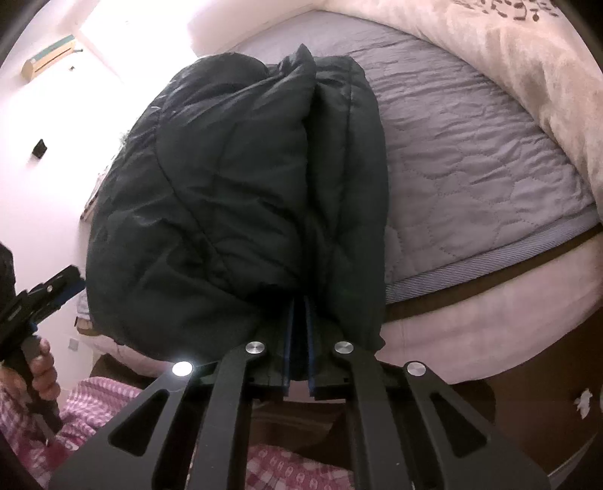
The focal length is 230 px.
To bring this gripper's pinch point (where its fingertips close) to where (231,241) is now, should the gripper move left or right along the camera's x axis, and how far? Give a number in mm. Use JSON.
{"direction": "left", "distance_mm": 33}

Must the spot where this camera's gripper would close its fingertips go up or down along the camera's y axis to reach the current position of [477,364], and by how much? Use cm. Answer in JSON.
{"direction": "down", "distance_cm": 3.7}

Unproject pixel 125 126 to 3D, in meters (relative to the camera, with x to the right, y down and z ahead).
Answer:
(-2.041, -1.420, 1.849)

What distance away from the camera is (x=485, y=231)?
0.12 meters

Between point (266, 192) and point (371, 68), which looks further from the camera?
point (371, 68)

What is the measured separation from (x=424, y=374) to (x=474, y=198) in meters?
0.14

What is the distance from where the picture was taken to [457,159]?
0.15m

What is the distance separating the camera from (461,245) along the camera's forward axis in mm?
130

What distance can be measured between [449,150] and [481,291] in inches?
4.81

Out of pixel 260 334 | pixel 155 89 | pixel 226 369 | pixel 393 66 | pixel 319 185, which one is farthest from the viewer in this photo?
pixel 155 89

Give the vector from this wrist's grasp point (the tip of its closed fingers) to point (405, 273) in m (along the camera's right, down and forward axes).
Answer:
(0.070, -0.019, 0.015)

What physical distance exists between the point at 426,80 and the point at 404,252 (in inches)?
9.36

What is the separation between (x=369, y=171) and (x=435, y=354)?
0.12 metres

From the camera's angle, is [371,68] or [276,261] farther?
[371,68]

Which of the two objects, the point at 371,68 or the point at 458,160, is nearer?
the point at 458,160

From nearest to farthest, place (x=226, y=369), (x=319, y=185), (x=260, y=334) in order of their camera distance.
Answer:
(x=226, y=369) < (x=260, y=334) < (x=319, y=185)

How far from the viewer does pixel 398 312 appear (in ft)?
0.46

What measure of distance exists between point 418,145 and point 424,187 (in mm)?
47

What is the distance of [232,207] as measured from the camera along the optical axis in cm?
10.4

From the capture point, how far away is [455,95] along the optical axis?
17.8 centimetres

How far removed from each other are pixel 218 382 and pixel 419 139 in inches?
8.88

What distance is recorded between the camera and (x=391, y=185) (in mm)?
172

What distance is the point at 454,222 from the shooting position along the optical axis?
0.452 ft

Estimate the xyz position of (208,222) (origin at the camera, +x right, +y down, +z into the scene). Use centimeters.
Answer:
(-4.4, -1.3, 10.6)

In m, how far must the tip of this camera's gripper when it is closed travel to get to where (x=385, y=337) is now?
0.06

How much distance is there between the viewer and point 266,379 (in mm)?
67

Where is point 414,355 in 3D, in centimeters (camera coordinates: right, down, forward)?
(7.3, 6.9, 12.4)
